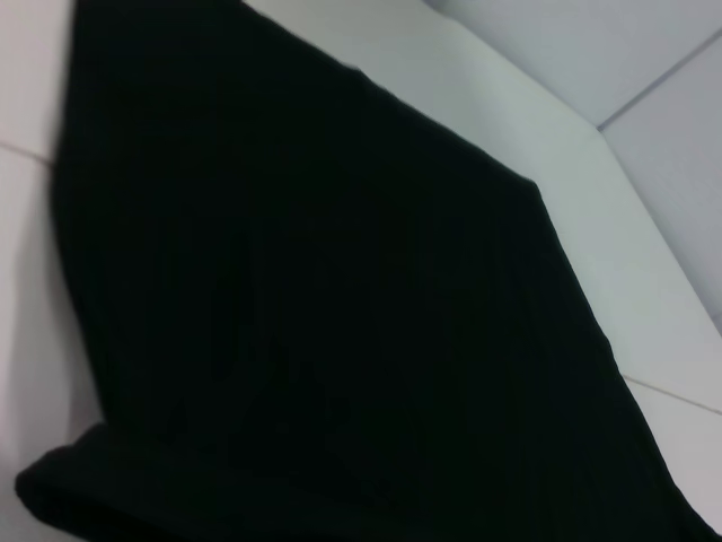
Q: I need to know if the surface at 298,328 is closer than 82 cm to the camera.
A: Yep
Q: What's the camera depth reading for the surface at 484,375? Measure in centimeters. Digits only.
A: 46.7
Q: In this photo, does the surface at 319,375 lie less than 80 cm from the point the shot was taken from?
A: Yep
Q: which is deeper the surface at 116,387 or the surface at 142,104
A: surface at 142,104
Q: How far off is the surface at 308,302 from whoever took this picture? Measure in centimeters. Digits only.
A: 38.5
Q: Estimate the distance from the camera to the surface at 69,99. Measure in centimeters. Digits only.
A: 35.6
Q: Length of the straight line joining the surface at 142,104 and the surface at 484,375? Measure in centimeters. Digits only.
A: 27.6
